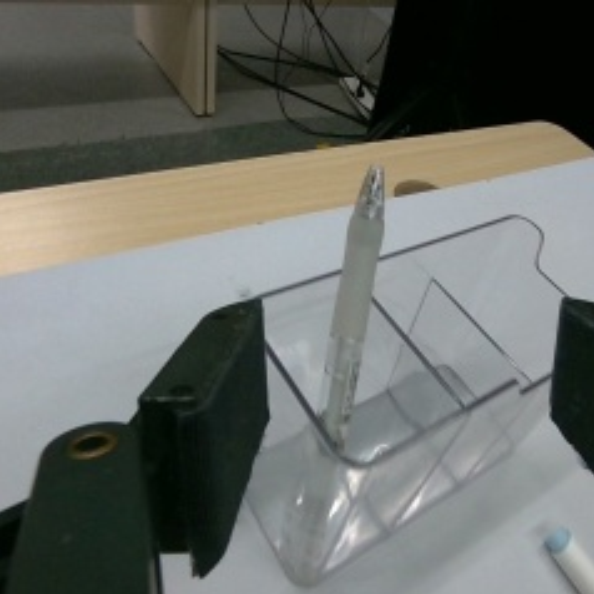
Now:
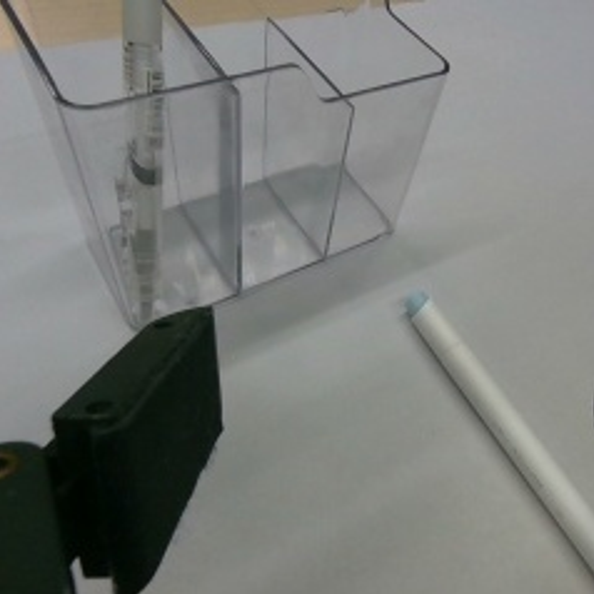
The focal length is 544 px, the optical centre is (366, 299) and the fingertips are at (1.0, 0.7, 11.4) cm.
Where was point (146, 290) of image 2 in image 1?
[312, 553]
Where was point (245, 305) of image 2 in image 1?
[396, 545]
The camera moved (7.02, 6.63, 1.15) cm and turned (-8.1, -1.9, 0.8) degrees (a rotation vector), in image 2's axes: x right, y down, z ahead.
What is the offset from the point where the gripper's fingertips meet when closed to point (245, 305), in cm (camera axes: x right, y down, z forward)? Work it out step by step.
Same point in image 1: (396, 545)
Lens distortion: small
With the camera's turn undone = (396, 545) rotated by (8.1, 1.9, -0.8) degrees = (415, 457)
Disparity in x = 415 − 245 = 170 px
Pixels from centre = 415 − 366 = 49 px
Depth = (focal length × move right − pixels from centre × move ahead) ÷ disparity = (544 × 7.02 − 49 × 1.15) ÷ 170 = (3818.88 − 56.35) ÷ 170 = 3762.53 ÷ 170 = 22.1 cm
Right of the camera = (x − centre x) × depth ÷ focal length = (245 − 366) × 22.1 ÷ 544 = -4.9 cm
Down from the camera = (y − centre y) × depth ÷ focal length = (305 − 299) × 22.1 ÷ 544 = 0.2 cm
From the fingertips = (right, down, depth) − fingertips = (-4.9, 0.2, 22.1) − (1.0, 0.7, 11.4) = (-5.9, -0.5, 10.7) cm
Would the fingertips close on that exact spot? no
